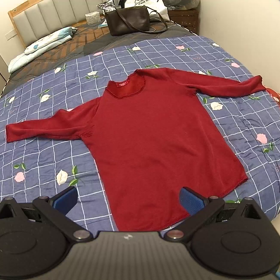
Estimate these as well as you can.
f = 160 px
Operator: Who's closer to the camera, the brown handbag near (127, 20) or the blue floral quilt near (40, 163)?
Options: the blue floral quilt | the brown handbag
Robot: the blue floral quilt
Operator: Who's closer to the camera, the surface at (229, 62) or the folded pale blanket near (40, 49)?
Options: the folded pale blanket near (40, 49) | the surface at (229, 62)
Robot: the surface at (229, 62)
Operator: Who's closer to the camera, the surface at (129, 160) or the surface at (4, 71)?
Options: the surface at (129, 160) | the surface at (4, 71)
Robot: the surface at (129, 160)
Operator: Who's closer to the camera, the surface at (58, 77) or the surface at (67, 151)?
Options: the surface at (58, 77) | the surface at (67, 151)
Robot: the surface at (67, 151)
